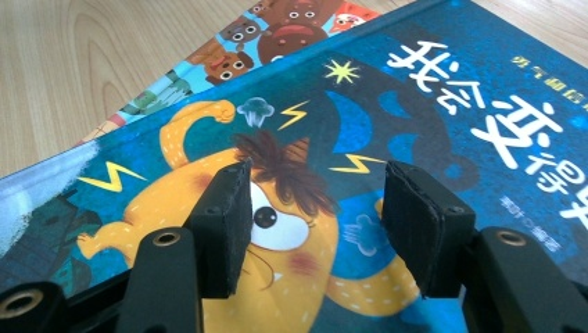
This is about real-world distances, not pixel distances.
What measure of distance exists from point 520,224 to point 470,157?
30 millimetres

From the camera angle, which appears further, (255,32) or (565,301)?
(255,32)

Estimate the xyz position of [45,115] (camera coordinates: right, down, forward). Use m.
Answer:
(-0.148, -0.030, 0.179)

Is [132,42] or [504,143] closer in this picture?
[504,143]

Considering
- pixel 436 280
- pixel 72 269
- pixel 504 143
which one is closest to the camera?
pixel 436 280

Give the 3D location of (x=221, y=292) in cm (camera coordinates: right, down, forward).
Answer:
(-1.7, 2.9, 6.9)

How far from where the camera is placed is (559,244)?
0.336 ft

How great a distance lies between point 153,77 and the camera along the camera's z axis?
0.630 feet

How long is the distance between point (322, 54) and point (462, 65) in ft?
0.228

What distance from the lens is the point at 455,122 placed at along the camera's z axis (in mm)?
130

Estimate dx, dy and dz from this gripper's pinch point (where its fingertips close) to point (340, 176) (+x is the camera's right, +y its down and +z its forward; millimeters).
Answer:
(10, -2, 6)

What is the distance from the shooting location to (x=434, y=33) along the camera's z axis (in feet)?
0.529

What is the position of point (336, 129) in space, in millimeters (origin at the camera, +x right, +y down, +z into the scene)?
(18, -16, 130)

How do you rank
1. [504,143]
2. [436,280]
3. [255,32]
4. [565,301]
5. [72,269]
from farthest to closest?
[255,32]
[504,143]
[72,269]
[436,280]
[565,301]

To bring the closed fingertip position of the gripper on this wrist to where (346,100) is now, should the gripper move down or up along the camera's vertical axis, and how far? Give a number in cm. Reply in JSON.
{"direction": "up", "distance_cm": 3.7}

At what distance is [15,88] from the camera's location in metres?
0.192

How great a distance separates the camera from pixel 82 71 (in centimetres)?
19.8

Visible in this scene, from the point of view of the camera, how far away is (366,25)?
16.7 centimetres

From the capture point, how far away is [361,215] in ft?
0.360

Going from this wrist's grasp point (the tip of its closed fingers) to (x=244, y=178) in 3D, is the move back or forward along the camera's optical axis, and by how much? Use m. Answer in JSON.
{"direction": "back", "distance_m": 0.025}

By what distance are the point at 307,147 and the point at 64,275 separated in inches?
3.86

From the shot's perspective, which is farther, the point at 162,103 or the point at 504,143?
the point at 162,103

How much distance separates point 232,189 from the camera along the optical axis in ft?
0.254

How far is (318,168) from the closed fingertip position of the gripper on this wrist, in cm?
1.0

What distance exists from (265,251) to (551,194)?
0.108m

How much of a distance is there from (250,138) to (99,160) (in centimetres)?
6.4
